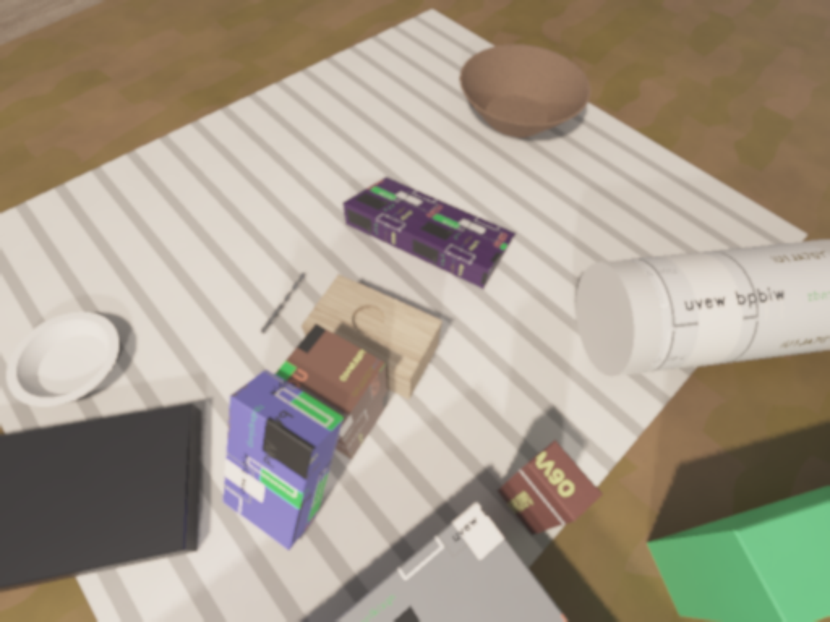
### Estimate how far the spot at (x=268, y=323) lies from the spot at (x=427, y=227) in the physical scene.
12cm

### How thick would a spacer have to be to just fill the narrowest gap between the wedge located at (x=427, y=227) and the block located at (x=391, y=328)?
5cm

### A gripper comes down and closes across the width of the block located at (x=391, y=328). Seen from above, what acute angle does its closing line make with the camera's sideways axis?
66 deg

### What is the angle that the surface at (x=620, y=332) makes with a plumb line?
0 deg

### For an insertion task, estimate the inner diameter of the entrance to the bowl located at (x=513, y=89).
10cm

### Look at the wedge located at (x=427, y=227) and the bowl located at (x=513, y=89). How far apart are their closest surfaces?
7cm

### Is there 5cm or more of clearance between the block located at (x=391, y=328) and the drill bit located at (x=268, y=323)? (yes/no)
no

